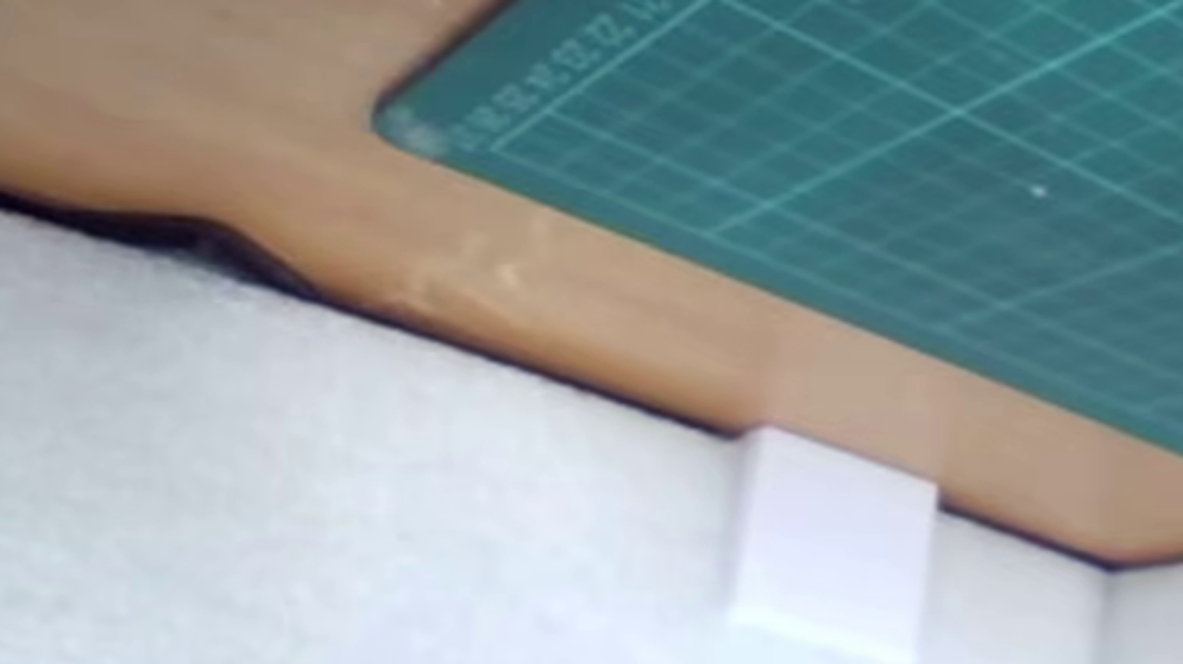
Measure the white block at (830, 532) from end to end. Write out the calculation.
Actual size ≈ 6.8 cm
Endpoints: (813, 643), (844, 452)
Size in the image = √((844 − 813)² + (643 − 452)²) = 193 px
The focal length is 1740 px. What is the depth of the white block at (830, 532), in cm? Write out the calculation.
Distance from the camera = focal length × actual size ÷ size in the image = 1740 × 6.8 ÷ 193 = 61.3 cm
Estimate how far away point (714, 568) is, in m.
0.598
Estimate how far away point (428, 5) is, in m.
0.373
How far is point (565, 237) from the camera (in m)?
0.479
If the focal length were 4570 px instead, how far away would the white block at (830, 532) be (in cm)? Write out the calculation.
Distance from the camera = focal length × actual size ÷ size in the image = 4570 × 6.8 ÷ 193 = 161.0 cm
